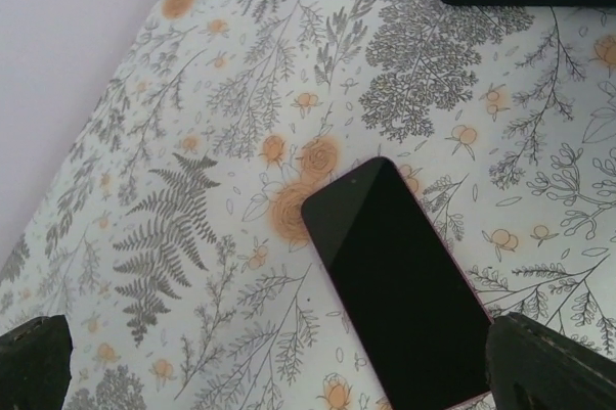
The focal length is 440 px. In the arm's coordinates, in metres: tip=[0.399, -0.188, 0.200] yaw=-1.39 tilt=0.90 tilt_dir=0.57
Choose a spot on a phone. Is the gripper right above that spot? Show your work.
Phone: pixel (419, 318)
Where the gripper would land: (418, 348)
Offset right in the image: about 0.003 m
Offset up in the image: about 0.016 m
Image right, in the arm's axes = (cos(yaw), sin(yaw)) = (cos(-1.39), sin(-1.39)) = (0.180, -0.984)
Image up, in the arm's axes = (-sin(yaw), cos(yaw)) = (0.984, 0.180)
Move = offset right * image right + offset up * image up = 0.003 * (0.180, -0.984) + 0.016 * (0.984, 0.180) = (0.016, 0.000) m
Goal = tip + move = (0.399, -0.188) + (0.016, 0.000) = (0.415, -0.188) m
Distance to move = sqrt(0.016^2 + 0.000^2) = 0.016 m
Lined up (within 0.02 m)? 0.016 < 0.02, so yes
